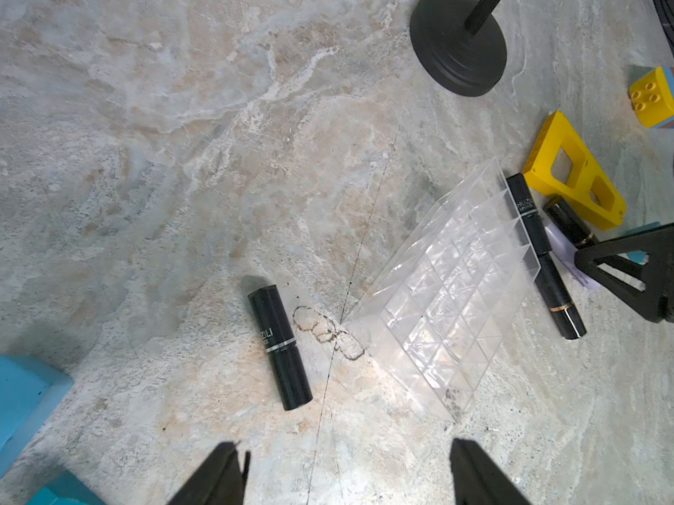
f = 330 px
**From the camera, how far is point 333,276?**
25.5 cm

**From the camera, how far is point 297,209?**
26.0 cm

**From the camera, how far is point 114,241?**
21.7 cm

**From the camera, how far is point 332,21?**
31.5 cm

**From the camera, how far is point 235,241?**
24.0 cm

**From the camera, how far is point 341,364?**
24.1 cm

